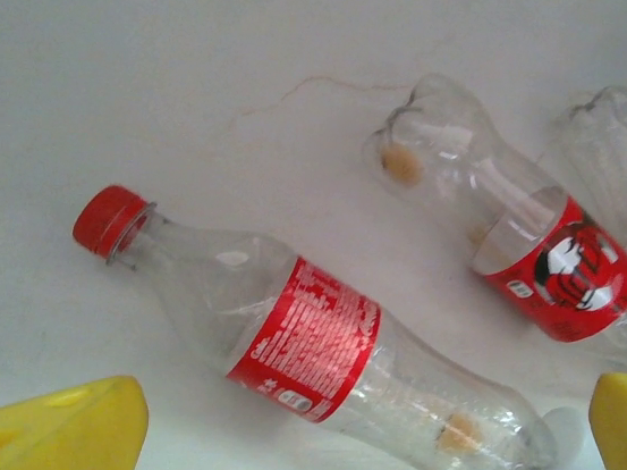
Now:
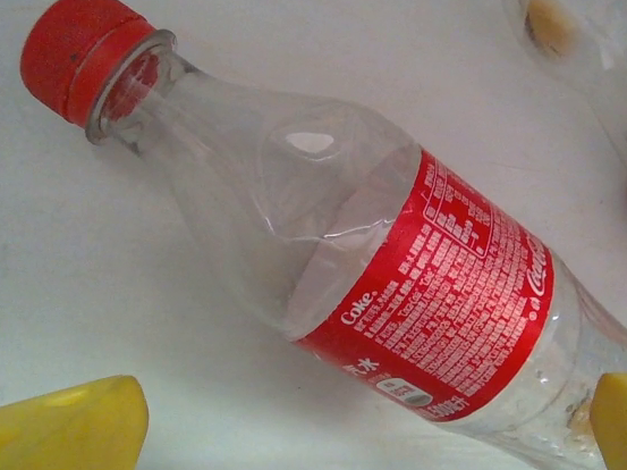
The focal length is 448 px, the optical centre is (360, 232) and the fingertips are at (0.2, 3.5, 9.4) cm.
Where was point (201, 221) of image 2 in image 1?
[171, 307]
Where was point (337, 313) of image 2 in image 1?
[248, 352]
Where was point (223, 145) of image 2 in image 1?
[183, 263]
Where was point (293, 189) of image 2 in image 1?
[222, 285]
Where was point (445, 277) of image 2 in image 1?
[308, 327]
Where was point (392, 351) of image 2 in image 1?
[282, 373]
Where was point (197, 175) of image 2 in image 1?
[169, 280]
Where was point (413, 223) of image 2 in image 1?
[288, 299]
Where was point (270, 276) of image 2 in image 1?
[211, 337]
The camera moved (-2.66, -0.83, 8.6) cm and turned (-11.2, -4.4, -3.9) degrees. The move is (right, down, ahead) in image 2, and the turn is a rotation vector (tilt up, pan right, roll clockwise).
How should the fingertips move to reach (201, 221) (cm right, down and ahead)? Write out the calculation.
In image 1: (171, 307)
Lens distortion: small
With the camera's turn undone = (171, 307) rotated by (11.2, 4.4, 3.9) degrees = (211, 207)
Parallax in y = 207 - 221 = -14 px
Pixels from centre = 207 - 232 = -25 px
Depth = (focal length × move down - pixels from centre × move ahead) / parallax = (448 × (-0.83) - (-25) × 8.6) / (-14) = (-371.84 - (-215)) / (-14) = -156.84 / (-14) = 11.2 cm
Right of the camera = (x - centre x) × depth / focal length = (201 - 360) × 11.2 / 448 = -4.0 cm
Down from the camera = (y - centre y) × depth / focal length = (221 - 232) × 11.2 / 448 = -0.3 cm
Offset = (right, down, depth) - fingertips = (-4.0, -0.3, 11.2) - (0.2, 3.5, 9.4) = (-4.2, -3.8, 1.8) cm
Would the fingertips close on that exact spot? no
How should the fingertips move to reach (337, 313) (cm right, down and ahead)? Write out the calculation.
In image 1: (248, 352)
Lens distortion: small
With the camera's turn undone = (248, 352) rotated by (11.2, 4.4, 3.9) degrees = (282, 254)
Parallax in y = 254 - 313 = -59 px
Pixels from centre = 254 - 232 = 22 px
Depth = (focal length × move down - pixels from centre × move ahead) / parallax = (448 × (-0.83) - 22 × 8.6) / (-59) = (-371.84 - 189.2) / (-59) = -561.04 / (-59) = 9.5 cm
Right of the camera = (x - centre x) × depth / focal length = (337 - 360) × 9.5 / 448 = -0.5 cm
Down from the camera = (y - centre y) × depth / focal length = (313 - 232) × 9.5 / 448 = 1.7 cm
Offset = (right, down, depth) - fingertips = (-0.5, 1.7, 9.5) - (0.2, 3.5, 9.4) = (-0.7, -1.8, 0.1) cm
Would the fingertips close on that exact spot? maybe
